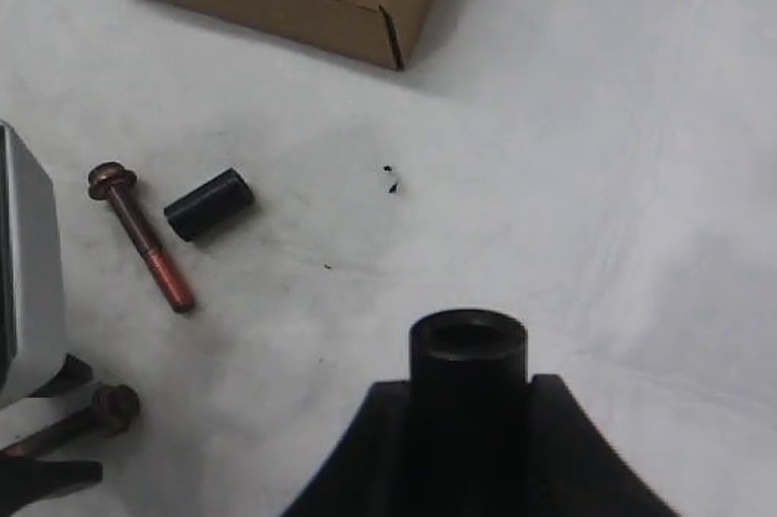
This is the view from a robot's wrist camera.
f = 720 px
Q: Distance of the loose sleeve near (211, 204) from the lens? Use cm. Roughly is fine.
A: Approximately 31 cm
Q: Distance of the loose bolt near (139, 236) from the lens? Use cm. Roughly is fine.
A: Approximately 31 cm
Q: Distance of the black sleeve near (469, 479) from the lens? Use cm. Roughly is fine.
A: Approximately 10 cm
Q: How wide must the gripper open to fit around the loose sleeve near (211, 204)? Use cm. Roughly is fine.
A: Approximately 2 cm
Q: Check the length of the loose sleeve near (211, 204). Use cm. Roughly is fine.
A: Approximately 4 cm
